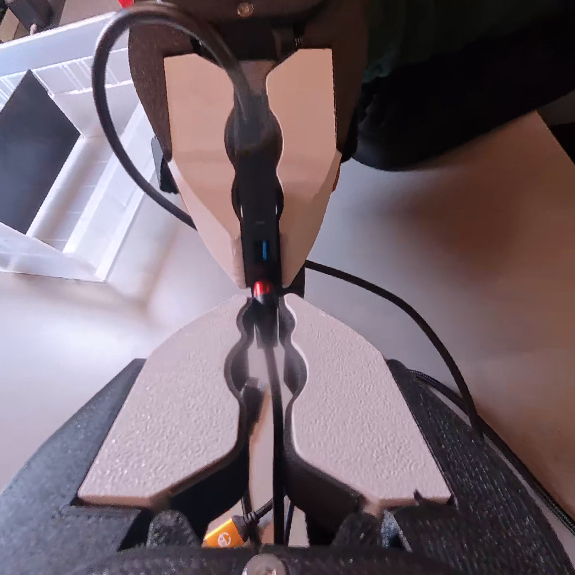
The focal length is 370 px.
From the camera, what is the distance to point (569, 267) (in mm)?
223

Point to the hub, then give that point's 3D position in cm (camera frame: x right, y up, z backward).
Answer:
[258, 228], at (-1.1, 1.9, -13.3)

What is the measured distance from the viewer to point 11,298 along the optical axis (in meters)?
0.35

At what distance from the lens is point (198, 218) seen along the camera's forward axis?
0.15m

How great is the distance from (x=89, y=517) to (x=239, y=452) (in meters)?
0.03

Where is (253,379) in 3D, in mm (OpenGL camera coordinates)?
(-24, -64, -241)

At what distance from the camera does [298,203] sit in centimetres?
14.5

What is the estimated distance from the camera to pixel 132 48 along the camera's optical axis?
0.493 ft

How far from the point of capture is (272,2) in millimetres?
154

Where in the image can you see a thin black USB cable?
(278, 426)

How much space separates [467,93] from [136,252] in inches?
11.29

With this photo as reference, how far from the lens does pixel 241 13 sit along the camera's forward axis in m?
0.15

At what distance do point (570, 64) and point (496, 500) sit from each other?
32.5 centimetres

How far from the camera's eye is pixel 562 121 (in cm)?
36.2

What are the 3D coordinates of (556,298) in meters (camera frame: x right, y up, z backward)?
(0.149, -0.009, -0.217)
